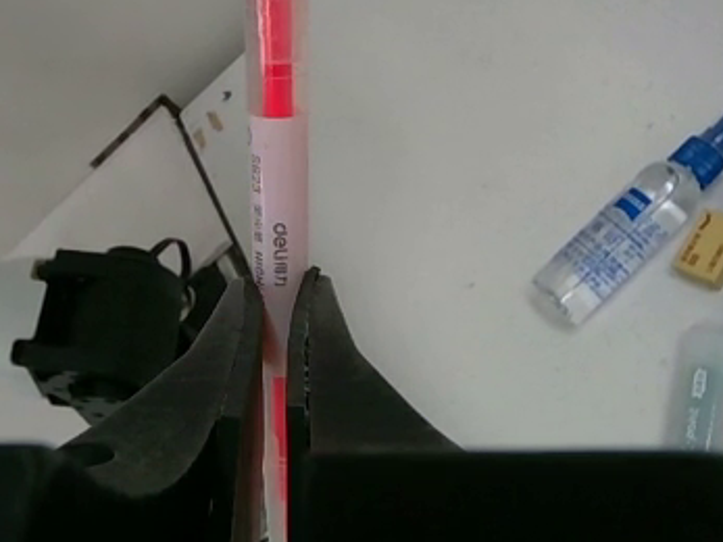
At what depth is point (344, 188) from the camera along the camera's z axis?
21.62 inches

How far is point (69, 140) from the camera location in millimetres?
696

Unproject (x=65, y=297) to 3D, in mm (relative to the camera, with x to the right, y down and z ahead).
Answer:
(-151, 13, 416)

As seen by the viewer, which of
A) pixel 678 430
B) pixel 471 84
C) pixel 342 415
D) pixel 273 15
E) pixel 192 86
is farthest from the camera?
pixel 192 86

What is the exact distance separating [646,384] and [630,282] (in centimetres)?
5.2

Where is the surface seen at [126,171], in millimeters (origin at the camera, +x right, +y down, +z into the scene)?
(-204, -86, 699)

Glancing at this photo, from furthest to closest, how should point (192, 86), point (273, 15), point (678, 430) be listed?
point (192, 86), point (678, 430), point (273, 15)

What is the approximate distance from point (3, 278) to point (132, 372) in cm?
8.5

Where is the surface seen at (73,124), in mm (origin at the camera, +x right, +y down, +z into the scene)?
(-248, -126, 687)

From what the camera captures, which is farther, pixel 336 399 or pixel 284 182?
pixel 284 182

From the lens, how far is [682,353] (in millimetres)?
387

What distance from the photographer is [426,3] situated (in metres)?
0.58

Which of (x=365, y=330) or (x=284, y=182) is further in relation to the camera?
(x=365, y=330)

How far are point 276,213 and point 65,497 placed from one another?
3.71 inches

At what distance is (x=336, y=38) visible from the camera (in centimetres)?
62.0

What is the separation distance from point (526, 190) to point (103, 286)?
23.7 centimetres

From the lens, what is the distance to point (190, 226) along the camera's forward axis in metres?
0.62

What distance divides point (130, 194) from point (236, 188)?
121 millimetres

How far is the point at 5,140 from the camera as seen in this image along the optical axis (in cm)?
67.0

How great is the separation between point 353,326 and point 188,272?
0.16 m

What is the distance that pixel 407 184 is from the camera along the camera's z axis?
520 mm

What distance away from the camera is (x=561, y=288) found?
1.338 feet
